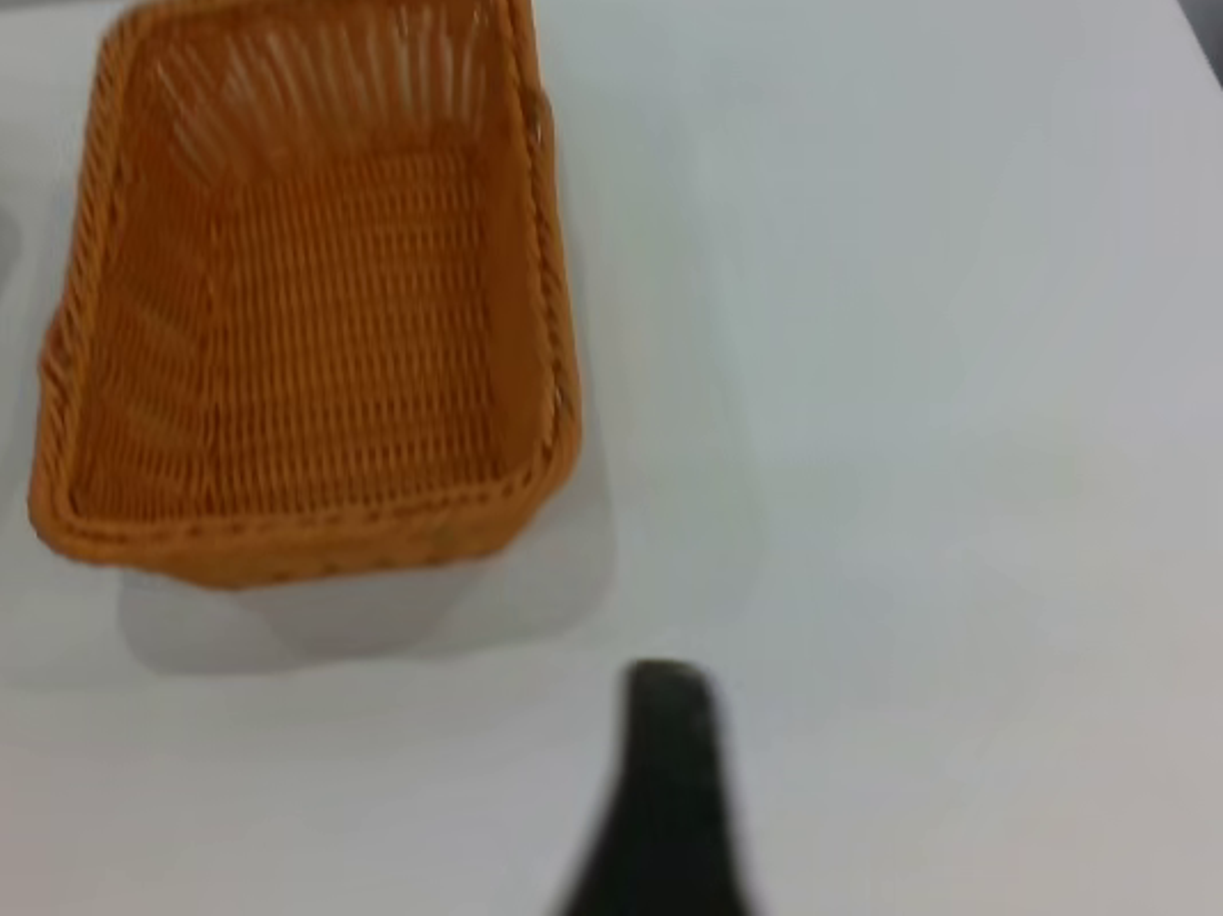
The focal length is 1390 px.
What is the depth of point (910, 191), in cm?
62.4
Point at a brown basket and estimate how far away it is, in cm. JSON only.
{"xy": [310, 360], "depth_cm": 60.3}
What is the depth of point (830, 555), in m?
0.524
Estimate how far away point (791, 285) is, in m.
0.601
